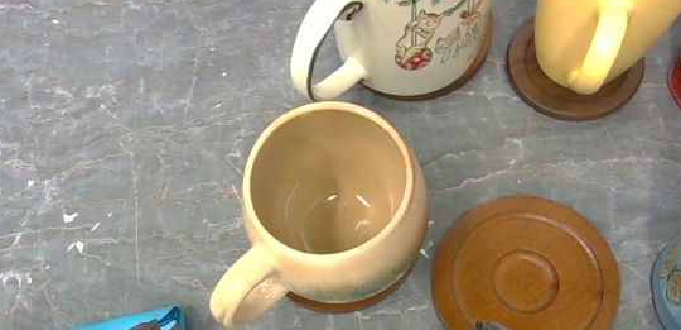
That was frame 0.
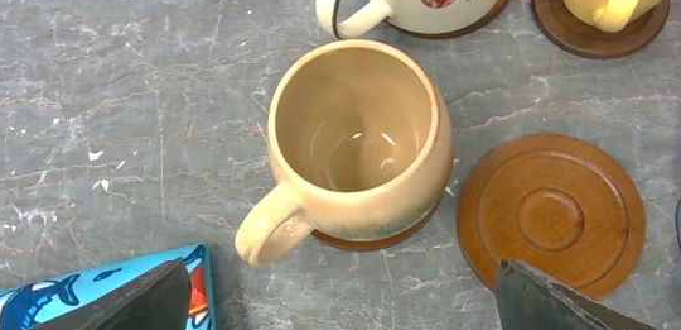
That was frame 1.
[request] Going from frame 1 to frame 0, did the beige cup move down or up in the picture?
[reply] Down
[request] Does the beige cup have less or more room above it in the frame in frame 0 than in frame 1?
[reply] More
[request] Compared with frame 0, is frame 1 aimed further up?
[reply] No
